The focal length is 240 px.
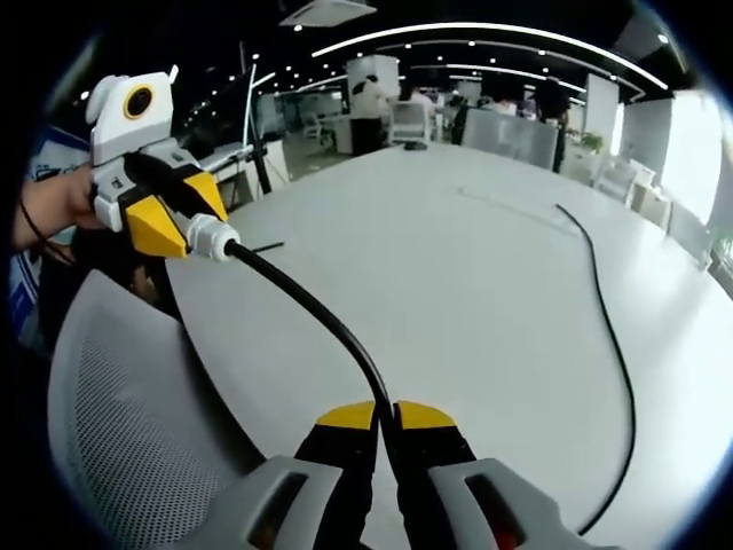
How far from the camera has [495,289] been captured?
28.1 cm

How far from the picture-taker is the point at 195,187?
0.359ft

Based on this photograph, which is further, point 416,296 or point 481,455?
point 416,296

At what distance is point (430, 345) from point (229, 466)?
230 millimetres

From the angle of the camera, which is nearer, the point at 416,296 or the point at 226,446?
the point at 226,446

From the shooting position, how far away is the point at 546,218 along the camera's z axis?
426 millimetres

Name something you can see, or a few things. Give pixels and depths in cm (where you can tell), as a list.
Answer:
- gland (212, 240): 9.5 cm
- cable (333, 320)

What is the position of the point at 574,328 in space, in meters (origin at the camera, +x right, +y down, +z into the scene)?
(0.242, 0.054, 0.221)

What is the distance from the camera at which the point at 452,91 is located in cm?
297.3

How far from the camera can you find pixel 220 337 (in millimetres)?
250

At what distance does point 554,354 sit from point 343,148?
4409mm

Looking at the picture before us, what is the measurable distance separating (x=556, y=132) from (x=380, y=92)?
3142 mm

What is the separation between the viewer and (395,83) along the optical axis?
11.006 ft

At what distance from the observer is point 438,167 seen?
2.240 ft

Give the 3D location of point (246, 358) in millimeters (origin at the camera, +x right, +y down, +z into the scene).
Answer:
(-142, 80, 229)

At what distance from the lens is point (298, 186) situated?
0.62 m

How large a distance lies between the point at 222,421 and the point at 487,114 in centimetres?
132.9

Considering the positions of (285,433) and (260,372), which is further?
(260,372)
